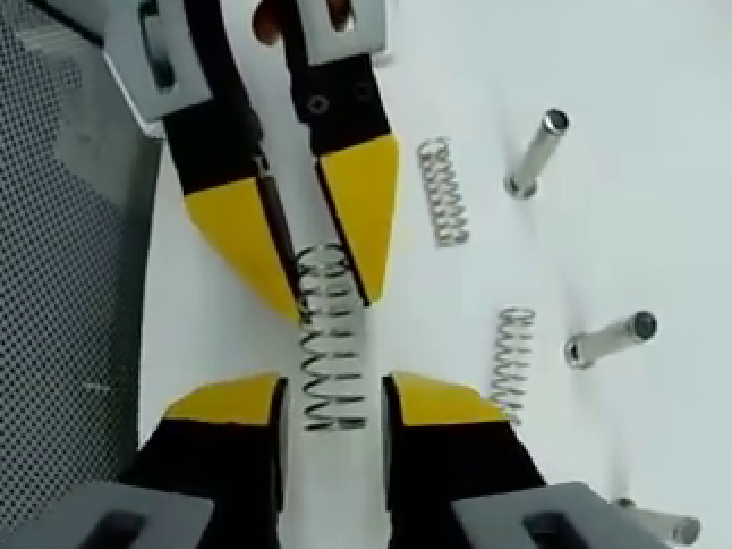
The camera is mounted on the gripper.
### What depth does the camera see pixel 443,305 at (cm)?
Pixel 443,305 lies at roughly 21.4 cm from the camera.

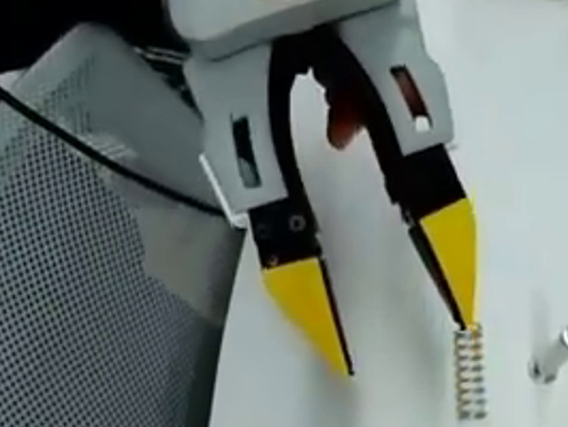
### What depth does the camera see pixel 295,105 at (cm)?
Pixel 295,105 lies at roughly 37.5 cm from the camera.

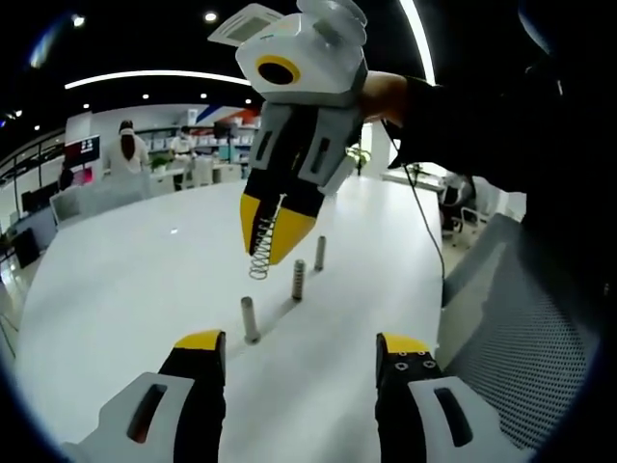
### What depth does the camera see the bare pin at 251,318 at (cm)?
The bare pin at 251,318 lies at roughly 17.8 cm from the camera.

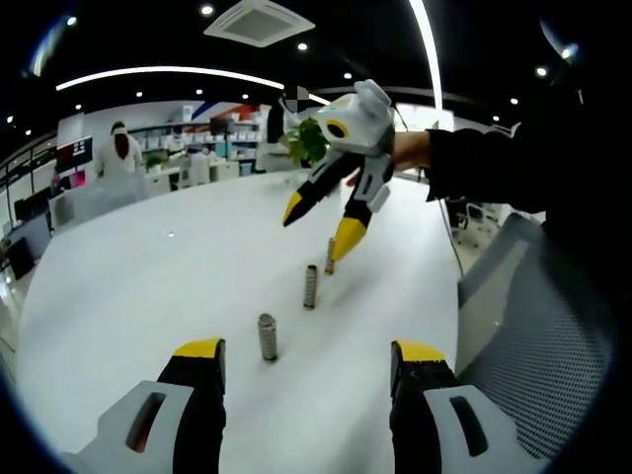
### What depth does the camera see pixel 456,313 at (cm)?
Pixel 456,313 lies at roughly 23.8 cm from the camera.

